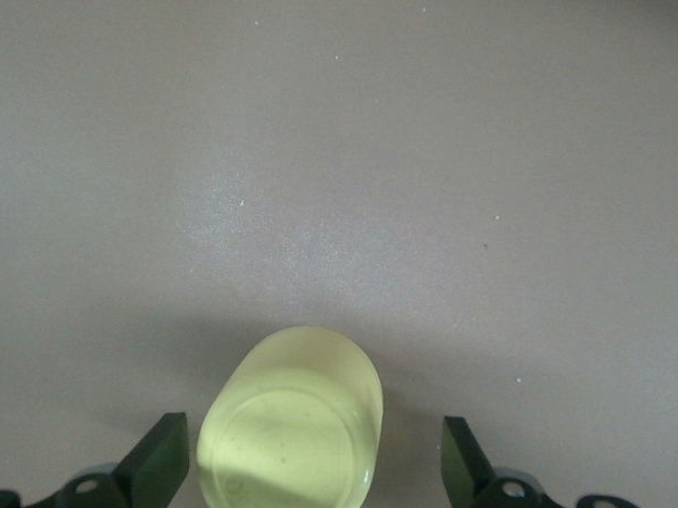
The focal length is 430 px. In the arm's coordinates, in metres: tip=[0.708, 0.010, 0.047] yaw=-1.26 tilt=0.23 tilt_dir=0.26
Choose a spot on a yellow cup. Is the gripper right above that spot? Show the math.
Yellow cup: pixel (294, 443)
Spot straight below the gripper: (318, 427)
Error right in the image ~ -0.005 m
Error up in the image ~ 0.004 m
Image right, in the arm's axes = (cos(yaw), sin(yaw)) = (cos(-1.26), sin(-1.26)) = (0.306, -0.952)
Image up, in the arm's axes = (-sin(yaw), cos(yaw)) = (0.952, 0.306)
Move = error right * image right + error up * image up = -0.005 * (0.306, -0.952) + 0.004 * (0.952, 0.306) = (0.002, 0.006) m
New position = tip + move = (0.708, 0.010) + (0.002, 0.006) = (0.710, 0.016) m
Distance to move = sqrt(0.002**2 + 0.006**2) = 0.006 m
Lined up (within 0.02 m)? 0.006 < 0.02, so yes
